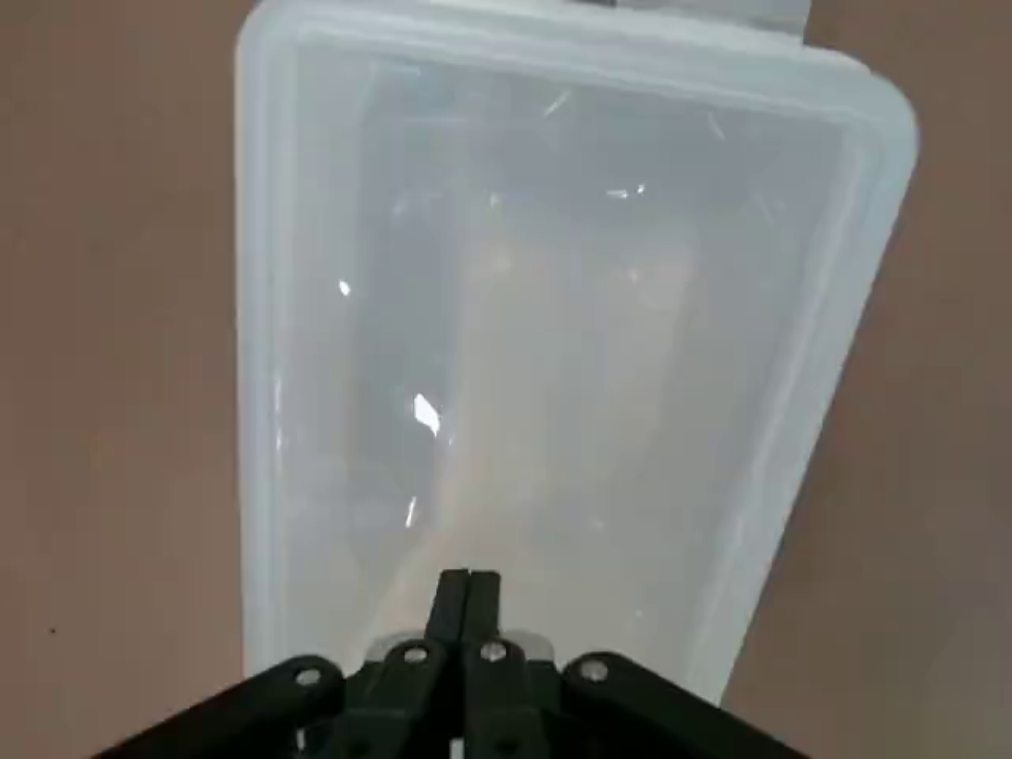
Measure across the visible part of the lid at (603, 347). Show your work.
Real size ≈ 23.8 cm
Edge pixels: (238, 326), (841, 362)
Apparent size = sqrt((841 - 238)^2 + (362 - 326)^2) = 604 px
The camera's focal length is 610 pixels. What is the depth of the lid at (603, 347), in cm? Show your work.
Depth = focal length * real size / apparent size = 610 * 23.8 / 604 = 24.0 cm
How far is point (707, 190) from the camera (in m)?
0.229
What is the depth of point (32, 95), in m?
0.254
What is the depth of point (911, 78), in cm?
23.3
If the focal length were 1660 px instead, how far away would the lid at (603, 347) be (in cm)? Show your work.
Depth = focal length * real size / apparent size = 1660 * 23.8 / 604 = 65.4 cm
